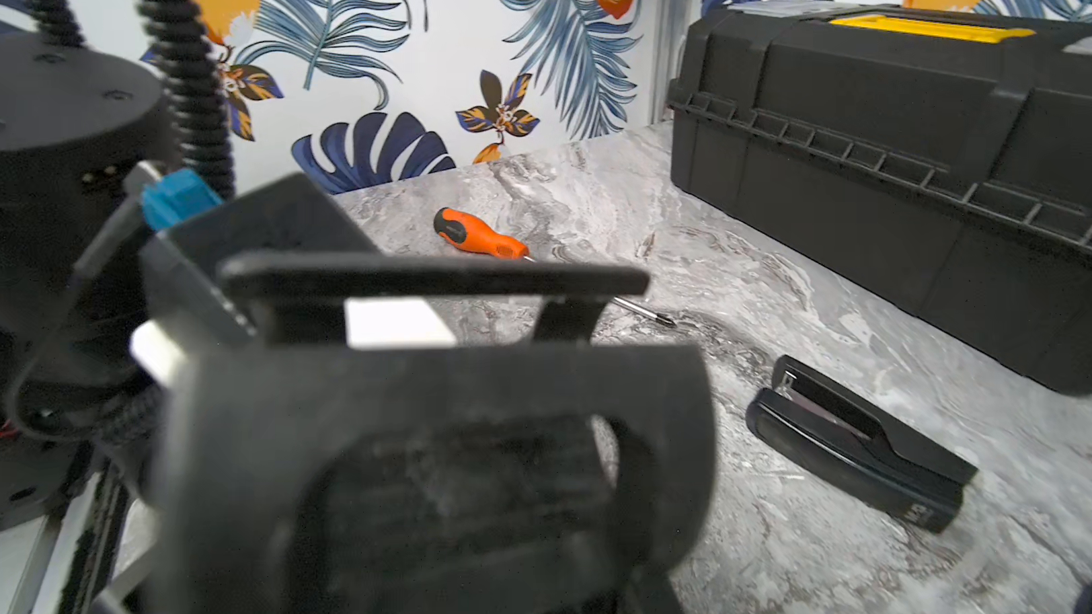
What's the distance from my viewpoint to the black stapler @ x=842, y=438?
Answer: 24.6 centimetres.
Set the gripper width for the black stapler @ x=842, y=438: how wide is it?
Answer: 4.8 centimetres.
